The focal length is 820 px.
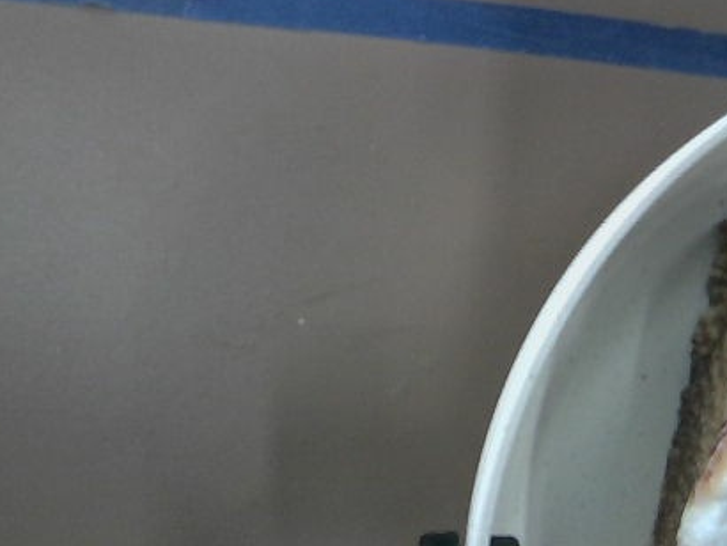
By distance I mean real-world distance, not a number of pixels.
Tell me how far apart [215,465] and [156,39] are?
0.094 m

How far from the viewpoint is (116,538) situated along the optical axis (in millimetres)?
188

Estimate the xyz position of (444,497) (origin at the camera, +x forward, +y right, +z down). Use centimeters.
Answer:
(19.7, 2.0, 5.4)

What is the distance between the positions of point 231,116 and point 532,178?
7.0 centimetres

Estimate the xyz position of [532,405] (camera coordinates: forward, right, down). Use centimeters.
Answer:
(15.9, 3.3, 2.6)

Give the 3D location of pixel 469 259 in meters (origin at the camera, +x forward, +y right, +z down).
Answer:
(0.191, 0.025, -0.003)

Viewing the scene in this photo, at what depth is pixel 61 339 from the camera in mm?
181

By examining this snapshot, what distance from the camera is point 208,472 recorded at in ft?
0.620

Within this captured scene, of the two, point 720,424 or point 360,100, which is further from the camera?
point 360,100

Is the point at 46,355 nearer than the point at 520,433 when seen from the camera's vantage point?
No

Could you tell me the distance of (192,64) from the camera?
177mm

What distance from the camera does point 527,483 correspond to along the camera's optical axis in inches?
6.43

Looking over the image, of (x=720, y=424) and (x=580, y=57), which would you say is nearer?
(x=720, y=424)

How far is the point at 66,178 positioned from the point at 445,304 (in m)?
0.087

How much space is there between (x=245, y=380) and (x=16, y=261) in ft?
0.179

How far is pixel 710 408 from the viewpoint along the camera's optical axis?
0.164 m

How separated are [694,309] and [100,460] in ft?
0.439

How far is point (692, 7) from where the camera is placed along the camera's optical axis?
19.0 cm

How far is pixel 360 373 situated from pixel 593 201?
0.225 feet

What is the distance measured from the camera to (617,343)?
16.8 cm

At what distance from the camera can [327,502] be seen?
0.635 feet
